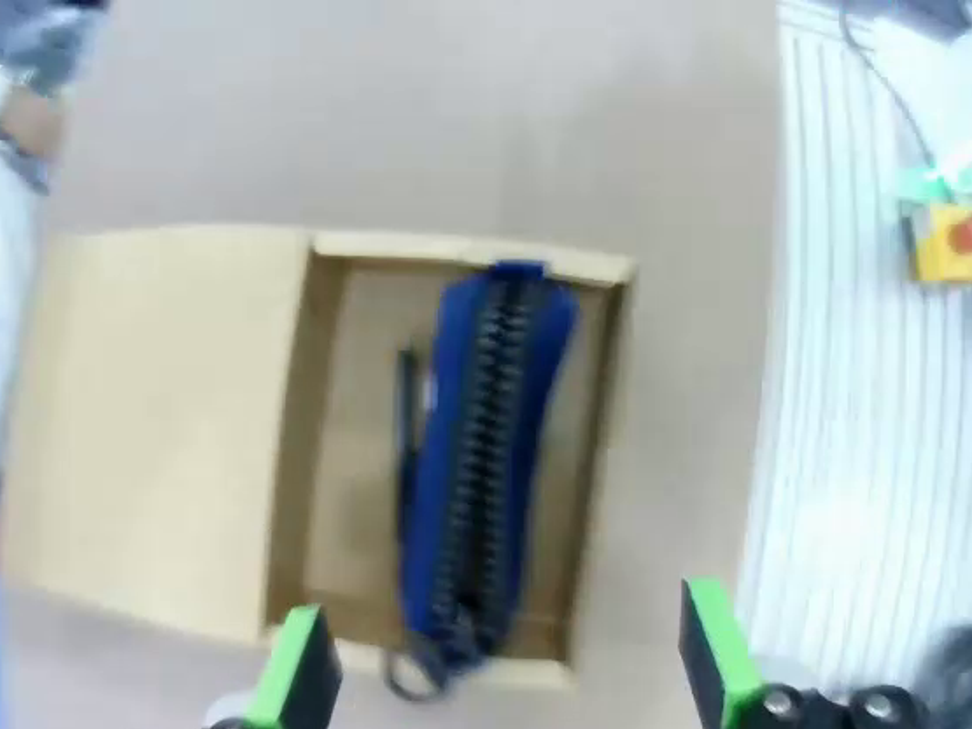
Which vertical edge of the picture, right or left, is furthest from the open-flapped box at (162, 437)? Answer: right
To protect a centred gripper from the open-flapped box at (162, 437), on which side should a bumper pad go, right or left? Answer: left
